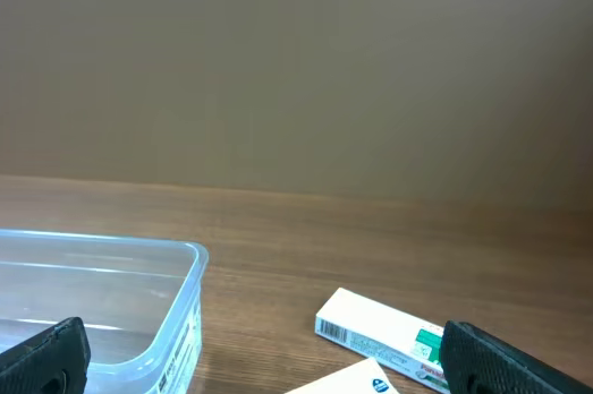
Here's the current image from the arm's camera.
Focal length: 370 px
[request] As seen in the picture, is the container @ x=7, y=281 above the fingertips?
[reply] yes
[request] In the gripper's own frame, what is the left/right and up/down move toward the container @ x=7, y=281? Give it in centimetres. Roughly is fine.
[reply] 24 centimetres left; 13 centimetres down
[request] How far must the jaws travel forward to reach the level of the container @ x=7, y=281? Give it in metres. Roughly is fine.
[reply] 0.20 metres
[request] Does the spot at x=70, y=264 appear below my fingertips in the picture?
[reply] no
